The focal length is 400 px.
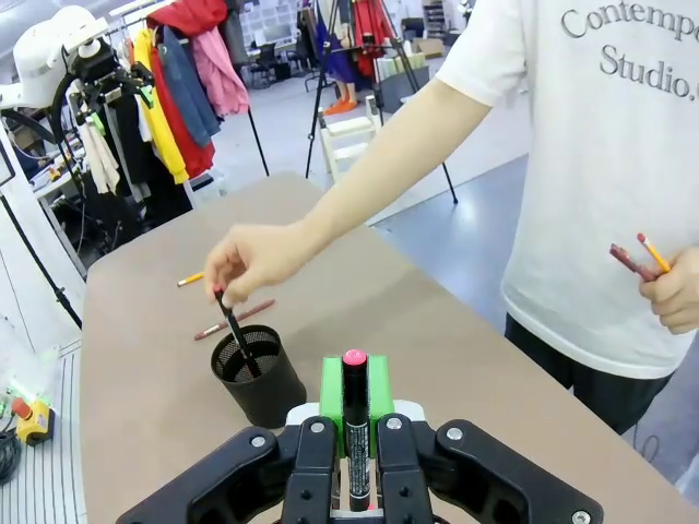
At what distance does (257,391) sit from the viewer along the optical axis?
40.2cm

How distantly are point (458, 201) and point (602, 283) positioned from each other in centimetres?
211.9

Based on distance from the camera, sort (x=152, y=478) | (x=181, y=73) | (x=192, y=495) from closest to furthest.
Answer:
(x=192, y=495)
(x=152, y=478)
(x=181, y=73)

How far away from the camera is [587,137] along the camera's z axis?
368 mm

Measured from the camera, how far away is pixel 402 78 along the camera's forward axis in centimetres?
371.0

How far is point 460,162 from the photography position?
9.468 ft

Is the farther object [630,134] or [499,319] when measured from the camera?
[499,319]

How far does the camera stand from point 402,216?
96.10 inches

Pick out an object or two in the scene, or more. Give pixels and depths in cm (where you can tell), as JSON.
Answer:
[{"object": "yellow pencil", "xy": [190, 278], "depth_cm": 71.7}, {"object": "pen holder", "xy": [258, 379], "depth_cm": 39.1}, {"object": "dark pen", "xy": [235, 326]}, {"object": "reddish-brown pen", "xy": [258, 310], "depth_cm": 61.6}]

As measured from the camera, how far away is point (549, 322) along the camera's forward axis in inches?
21.72

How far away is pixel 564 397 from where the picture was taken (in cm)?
39.4

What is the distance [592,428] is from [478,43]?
0.464 meters

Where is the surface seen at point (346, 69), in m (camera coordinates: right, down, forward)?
(-0.035, -2.261, 4.000)

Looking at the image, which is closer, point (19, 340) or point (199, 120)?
point (19, 340)

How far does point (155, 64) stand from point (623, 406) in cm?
205.9

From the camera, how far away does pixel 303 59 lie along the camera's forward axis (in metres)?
5.380

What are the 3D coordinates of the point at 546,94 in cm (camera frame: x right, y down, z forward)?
(23.2, -21.2, 39.6)

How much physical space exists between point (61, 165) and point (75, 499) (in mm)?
2996
